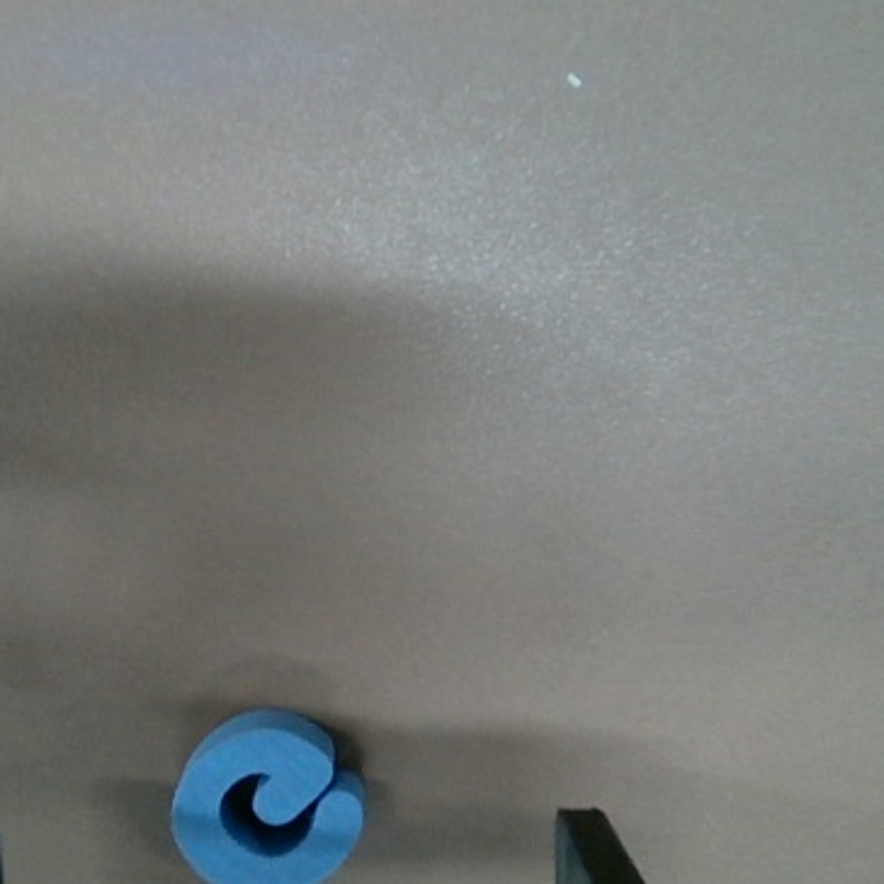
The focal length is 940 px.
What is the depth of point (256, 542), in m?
0.158
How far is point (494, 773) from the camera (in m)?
0.167
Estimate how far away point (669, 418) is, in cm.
15.7
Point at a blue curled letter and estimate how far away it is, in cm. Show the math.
Position in the image: (265, 809)
Opposite edges: (199, 874), (331, 742)
Apparent size = √((331 - 199)² + (874 - 742)²) = 187 px
Real size ≈ 3.1 cm
Distance = focal length × real size / apparent size = 940 × 3.1 / 187 = 15.6 cm
